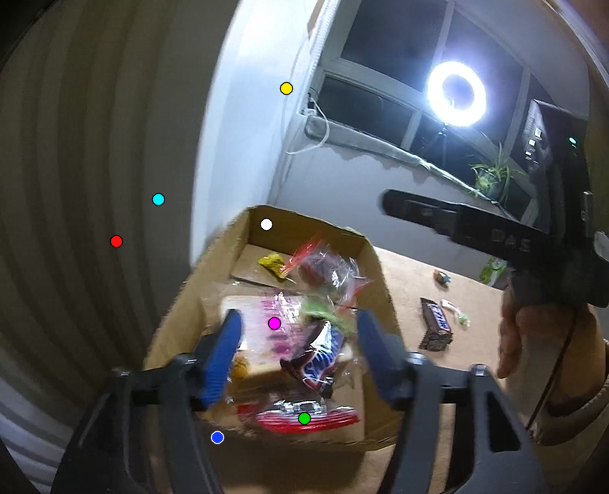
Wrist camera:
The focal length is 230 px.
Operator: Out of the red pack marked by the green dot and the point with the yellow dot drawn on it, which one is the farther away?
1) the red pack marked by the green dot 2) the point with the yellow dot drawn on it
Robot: 2
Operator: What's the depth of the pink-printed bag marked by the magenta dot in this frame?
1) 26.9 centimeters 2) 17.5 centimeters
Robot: 2
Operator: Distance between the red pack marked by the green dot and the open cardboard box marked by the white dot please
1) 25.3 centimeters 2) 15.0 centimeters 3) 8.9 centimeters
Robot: 1
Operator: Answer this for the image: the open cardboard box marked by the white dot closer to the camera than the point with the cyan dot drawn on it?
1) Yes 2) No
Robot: 2
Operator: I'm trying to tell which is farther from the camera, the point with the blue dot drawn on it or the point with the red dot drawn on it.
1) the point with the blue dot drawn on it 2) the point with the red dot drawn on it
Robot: 2
